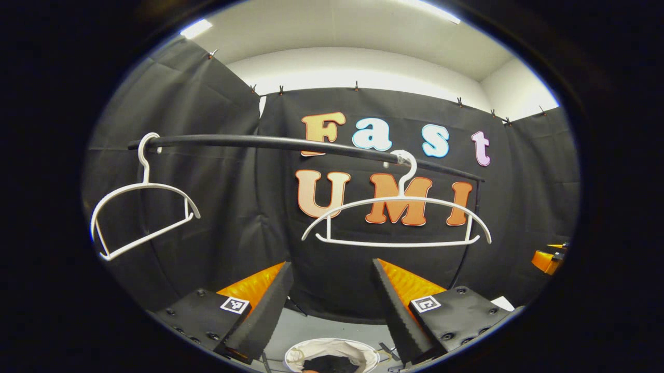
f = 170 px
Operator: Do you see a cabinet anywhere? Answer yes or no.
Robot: No
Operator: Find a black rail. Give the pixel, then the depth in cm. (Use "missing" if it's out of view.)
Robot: <290, 142>, 20.9 centimetres
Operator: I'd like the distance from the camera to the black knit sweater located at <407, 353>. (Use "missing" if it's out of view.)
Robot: missing
